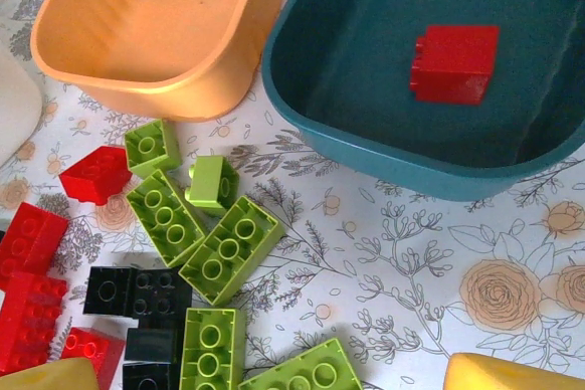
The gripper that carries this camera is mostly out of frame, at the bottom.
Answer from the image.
Query: How far should the end effector advance along its axis to be level with the teal tray at <394, 162>?
Result: 11.1 centimetres
Query: Estimate the sideways and vertical offset of the teal tray at <394, 162> from the gripper's line of sight.
Result: right 6.0 centimetres; up 2.1 centimetres
